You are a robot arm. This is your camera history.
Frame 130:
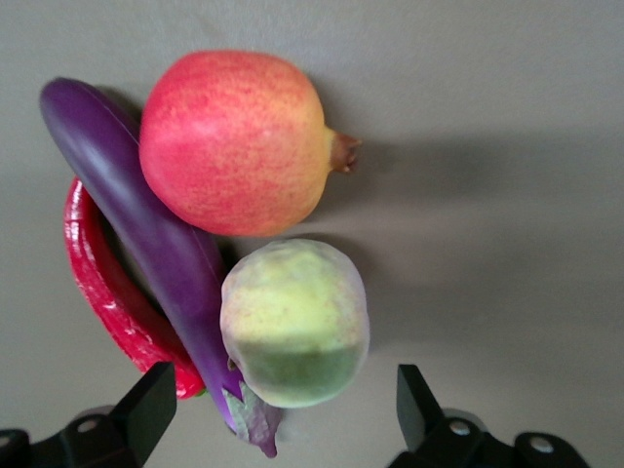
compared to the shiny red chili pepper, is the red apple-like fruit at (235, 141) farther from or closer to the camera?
Closer
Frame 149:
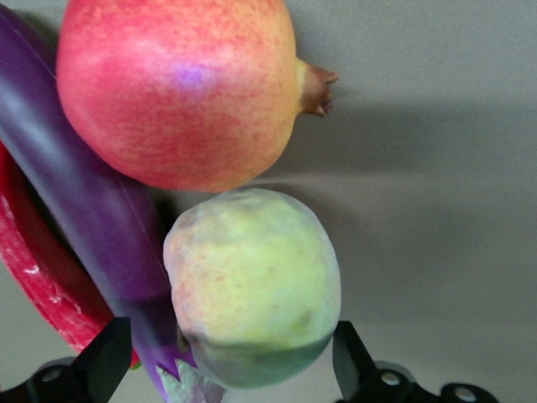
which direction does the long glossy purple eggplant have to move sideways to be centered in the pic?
Right
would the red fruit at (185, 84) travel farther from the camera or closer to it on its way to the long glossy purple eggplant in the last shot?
Farther
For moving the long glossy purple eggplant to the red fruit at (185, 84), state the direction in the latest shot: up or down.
Up
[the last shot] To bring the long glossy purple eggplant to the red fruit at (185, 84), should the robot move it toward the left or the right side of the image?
Right
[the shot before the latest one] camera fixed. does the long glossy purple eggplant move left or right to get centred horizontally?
Right
